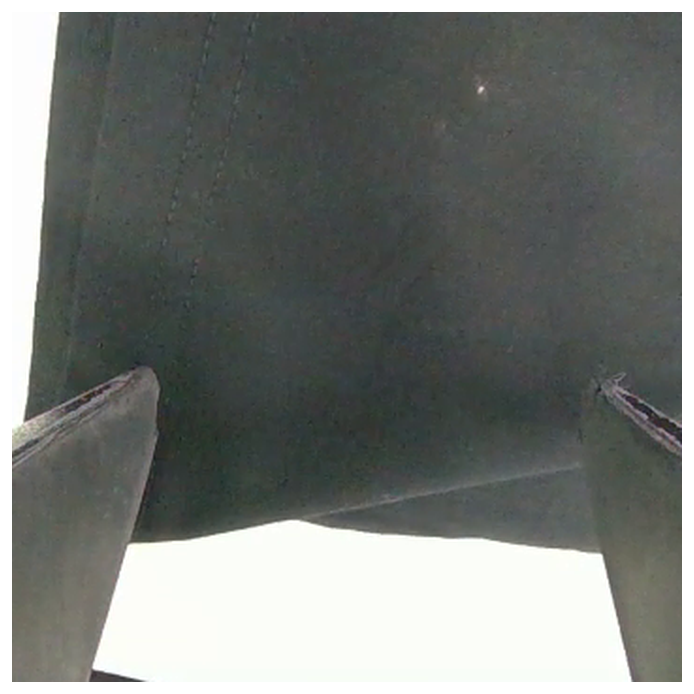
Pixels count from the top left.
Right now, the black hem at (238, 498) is 5 cm from the gripper tips.
